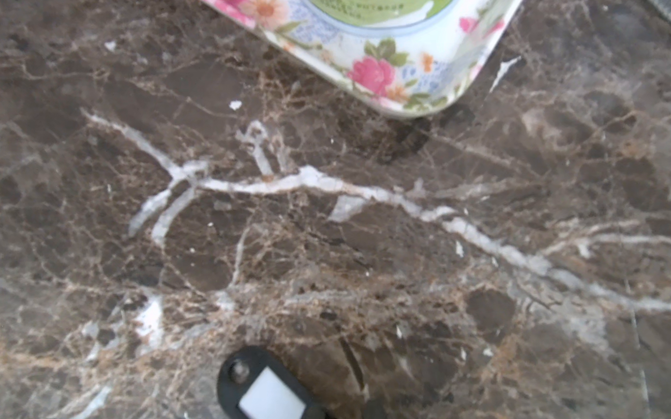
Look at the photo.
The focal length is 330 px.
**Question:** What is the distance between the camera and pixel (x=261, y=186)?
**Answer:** About 0.118 meters.

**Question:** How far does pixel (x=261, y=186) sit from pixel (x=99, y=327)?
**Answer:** That's roughly 0.069 meters.

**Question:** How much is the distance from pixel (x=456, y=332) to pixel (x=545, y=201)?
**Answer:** Just about 0.054 meters.

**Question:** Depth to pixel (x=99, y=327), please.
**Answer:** 0.108 meters.

